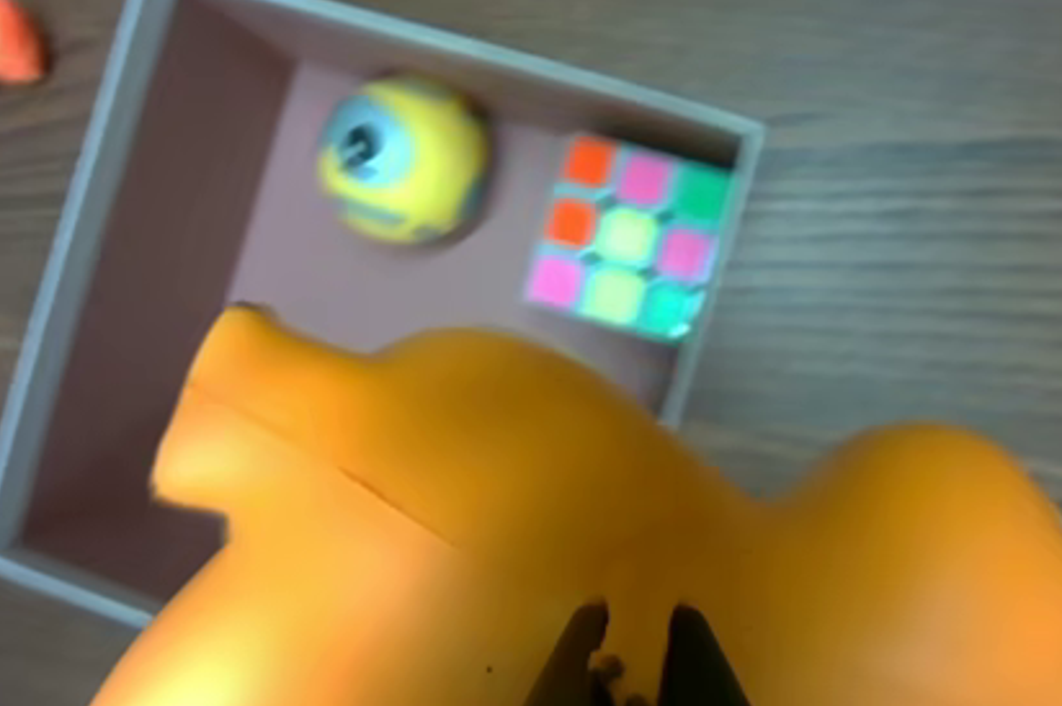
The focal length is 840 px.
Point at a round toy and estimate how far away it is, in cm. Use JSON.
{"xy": [405, 137], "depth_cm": 27.4}
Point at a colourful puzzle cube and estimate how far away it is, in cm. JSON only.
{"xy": [640, 199], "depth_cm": 26.6}
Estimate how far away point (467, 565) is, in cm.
10.8
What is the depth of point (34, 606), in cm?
35.0
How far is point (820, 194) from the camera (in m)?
0.316
